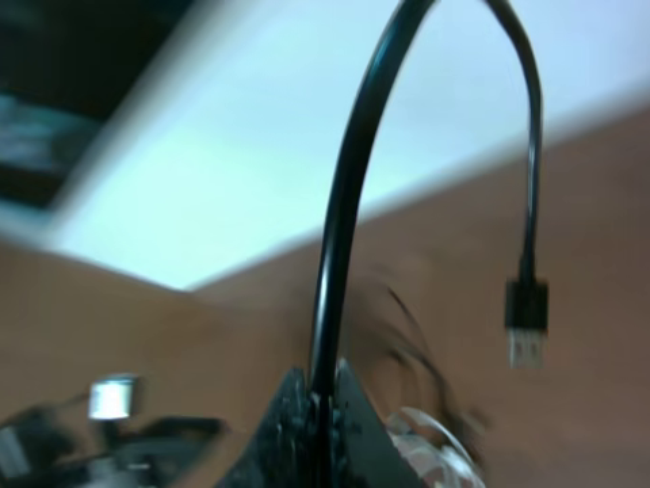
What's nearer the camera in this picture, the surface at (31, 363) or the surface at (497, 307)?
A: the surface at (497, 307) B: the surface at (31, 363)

A

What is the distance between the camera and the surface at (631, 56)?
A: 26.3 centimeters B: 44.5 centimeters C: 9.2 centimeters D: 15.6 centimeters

B

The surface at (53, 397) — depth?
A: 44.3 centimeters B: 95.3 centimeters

B

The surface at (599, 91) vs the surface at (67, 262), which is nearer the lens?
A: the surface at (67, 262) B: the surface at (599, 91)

B

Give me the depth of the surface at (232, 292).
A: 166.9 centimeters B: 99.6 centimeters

B

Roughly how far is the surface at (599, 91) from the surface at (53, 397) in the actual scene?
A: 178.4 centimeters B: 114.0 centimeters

B

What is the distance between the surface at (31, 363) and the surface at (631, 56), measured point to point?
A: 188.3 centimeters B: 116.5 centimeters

B

